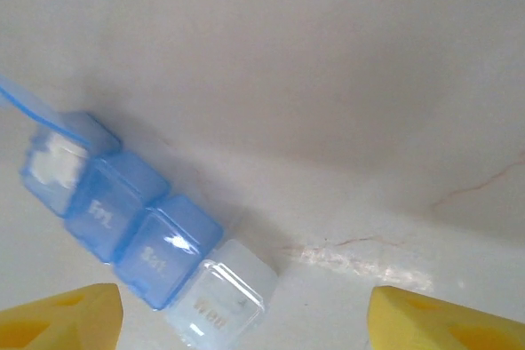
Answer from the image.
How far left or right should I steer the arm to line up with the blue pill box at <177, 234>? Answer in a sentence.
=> The left/right gap between the gripper fingers and the blue pill box at <177, 234> measures 2.4 centimetres left.
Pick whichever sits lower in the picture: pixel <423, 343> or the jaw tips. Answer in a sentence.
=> Pixel <423, 343> is lower in the picture.
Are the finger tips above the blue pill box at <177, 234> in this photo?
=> No.
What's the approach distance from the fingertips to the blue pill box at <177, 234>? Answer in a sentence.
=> The approach depth from the fingertips to the blue pill box at <177, 234> is about 3.4 centimetres.
